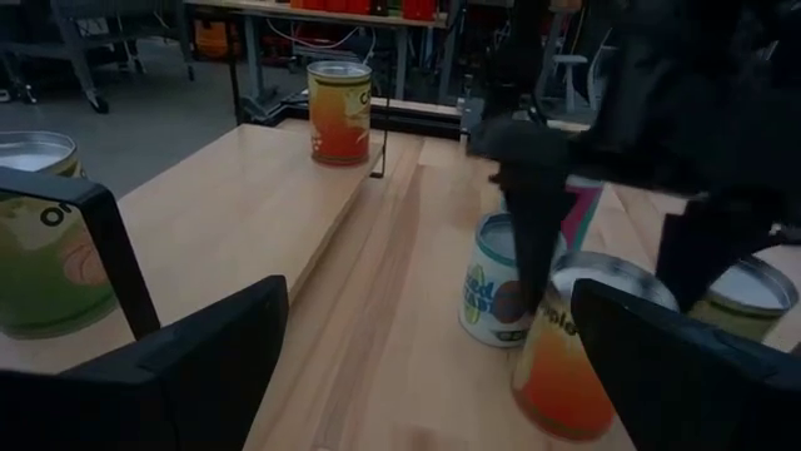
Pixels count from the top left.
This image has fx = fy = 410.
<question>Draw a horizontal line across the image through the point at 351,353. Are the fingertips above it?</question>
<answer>Yes.</answer>
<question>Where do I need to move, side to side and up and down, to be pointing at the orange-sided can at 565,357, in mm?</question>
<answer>The sideways and vertical offset from the gripper's axis to the orange-sided can at 565,357 is 77mm to the right and 85mm down.</answer>
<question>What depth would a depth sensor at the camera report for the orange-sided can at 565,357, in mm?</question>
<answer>The range from the camera to the orange-sided can at 565,357 is 219mm.</answer>
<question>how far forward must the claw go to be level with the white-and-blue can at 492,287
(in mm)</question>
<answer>The remaining forward travel before the fingers are even with the white-and-blue can at 492,287 is 155mm.</answer>
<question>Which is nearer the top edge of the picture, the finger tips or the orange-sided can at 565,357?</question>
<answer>The finger tips are nearer the top of the picture than the orange-sided can at 565,357.</answer>
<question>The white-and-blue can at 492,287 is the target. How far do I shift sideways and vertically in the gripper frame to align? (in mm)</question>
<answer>Aligning the claw with the white-and-blue can at 492,287 in the gripper's frame takes 51mm to the right and 79mm down.</answer>
